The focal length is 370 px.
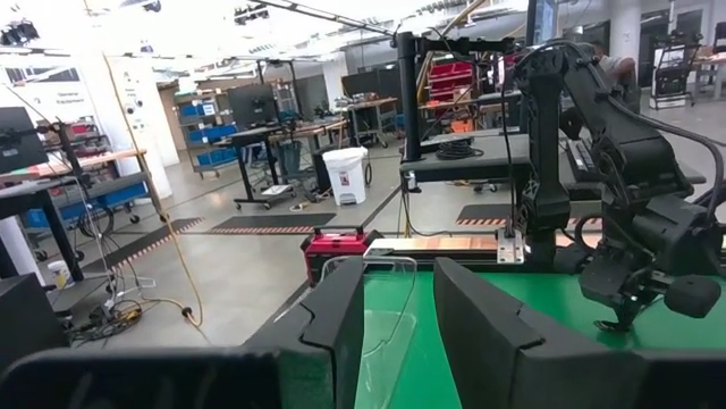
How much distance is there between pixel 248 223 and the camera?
4169 millimetres

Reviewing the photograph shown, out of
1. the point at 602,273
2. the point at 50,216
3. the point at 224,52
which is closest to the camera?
the point at 602,273

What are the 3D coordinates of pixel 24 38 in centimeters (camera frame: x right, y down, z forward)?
(-405.0, -200.9, 431.8)

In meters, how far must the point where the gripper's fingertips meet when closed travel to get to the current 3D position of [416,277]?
0.68

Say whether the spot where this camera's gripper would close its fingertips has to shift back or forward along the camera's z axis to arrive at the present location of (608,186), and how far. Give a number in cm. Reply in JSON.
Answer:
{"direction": "forward", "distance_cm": 35.3}

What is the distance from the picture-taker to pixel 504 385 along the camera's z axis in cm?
6.3

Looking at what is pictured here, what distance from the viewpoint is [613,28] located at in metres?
4.86

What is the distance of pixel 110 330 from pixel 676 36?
7.00 metres

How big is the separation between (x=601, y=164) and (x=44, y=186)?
130.91 inches

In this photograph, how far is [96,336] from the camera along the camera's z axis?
2376 millimetres

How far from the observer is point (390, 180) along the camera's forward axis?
479.8 centimetres

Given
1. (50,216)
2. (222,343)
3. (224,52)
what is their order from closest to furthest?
(222,343), (50,216), (224,52)

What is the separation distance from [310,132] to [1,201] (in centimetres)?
299.9

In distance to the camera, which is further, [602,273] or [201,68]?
[201,68]

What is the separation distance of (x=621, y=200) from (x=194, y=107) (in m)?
6.10

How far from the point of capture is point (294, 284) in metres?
2.64

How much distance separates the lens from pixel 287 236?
11.744ft

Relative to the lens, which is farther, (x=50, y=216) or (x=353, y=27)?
(x=353, y=27)

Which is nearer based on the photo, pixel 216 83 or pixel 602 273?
pixel 602 273

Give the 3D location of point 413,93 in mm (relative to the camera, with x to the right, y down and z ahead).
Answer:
(148, -358, 1151)

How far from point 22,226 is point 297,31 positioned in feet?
13.61

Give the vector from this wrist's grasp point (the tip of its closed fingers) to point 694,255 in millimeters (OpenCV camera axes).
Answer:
(350, 33, 289)

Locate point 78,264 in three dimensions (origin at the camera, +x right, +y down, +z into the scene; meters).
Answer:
(-2.395, 0.468, 3.025)

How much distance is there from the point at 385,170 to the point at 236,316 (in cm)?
323.3

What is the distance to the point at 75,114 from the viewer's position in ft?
15.23

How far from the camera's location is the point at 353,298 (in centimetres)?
7.8

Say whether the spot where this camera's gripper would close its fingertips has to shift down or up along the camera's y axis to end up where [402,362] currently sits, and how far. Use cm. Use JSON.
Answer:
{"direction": "down", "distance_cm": 20.9}
